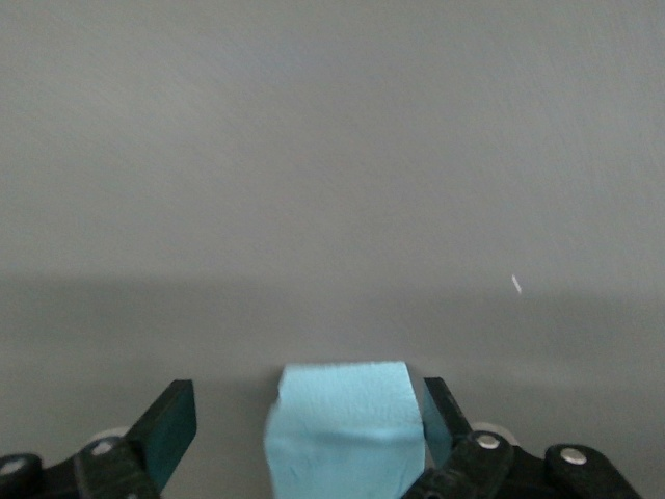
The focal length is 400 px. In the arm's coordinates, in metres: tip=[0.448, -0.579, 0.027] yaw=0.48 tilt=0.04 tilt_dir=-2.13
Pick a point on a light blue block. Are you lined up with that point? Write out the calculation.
Light blue block: at (347, 432)
Going straight down, the gripper lands at: (314, 384)
Error right in the image ~ 0.015 m
Error up in the image ~ -0.013 m
Image right, in the arm's axes = (cos(yaw), sin(yaw)) = (cos(0.48), sin(0.48)) = (0.887, 0.462)
Image up, in the arm's axes = (-sin(yaw), cos(yaw)) = (-0.462, 0.887)
Move = error right * image right + error up * image up = 0.015 * (0.887, 0.462) + (-0.013) * (-0.462, 0.887) = (0.019, -0.005) m
New position = tip + move = (0.448, -0.579) + (0.019, -0.005) = (0.467, -0.584) m
Distance to move = sqrt(0.019**2 + (-0.005)**2) = 0.01965 m
Lined up (within 0.02 m)? 0.01965 < 0.02, so yes
